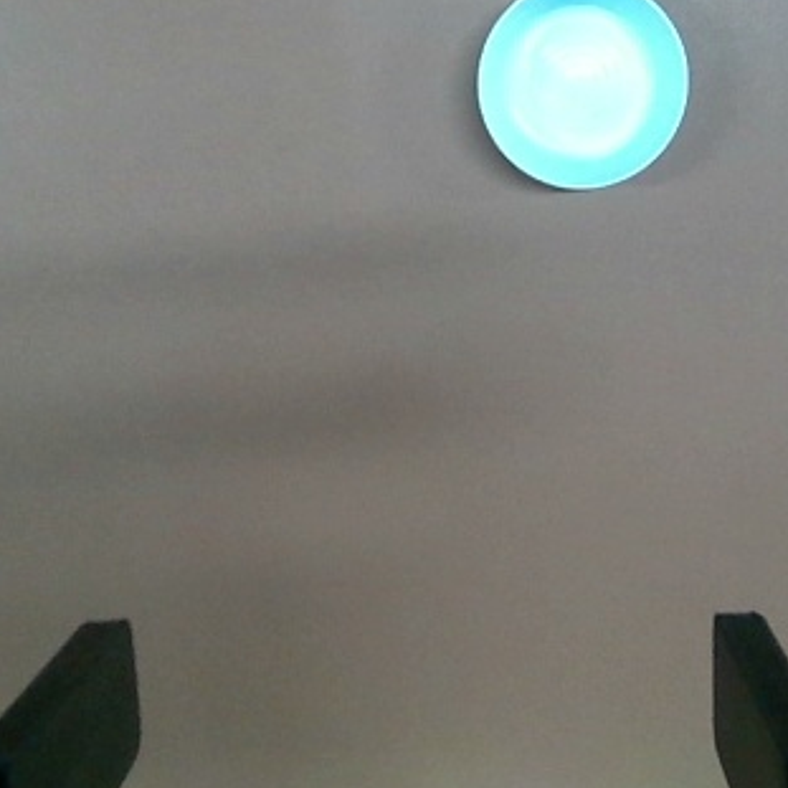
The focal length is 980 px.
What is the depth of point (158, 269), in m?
0.629
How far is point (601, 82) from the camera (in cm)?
59.4
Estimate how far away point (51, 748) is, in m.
0.120
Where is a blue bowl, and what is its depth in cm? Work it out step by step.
Pixel: (581, 67)
Opposite edges: (480, 82), (687, 82)
Size in pixels = 687 - 480 = 207 px
Actual size ≈ 12.2 cm
Distance from the camera = focal length · actual size / size in pixels = 980 · 12.2 / 207 = 57.8 cm
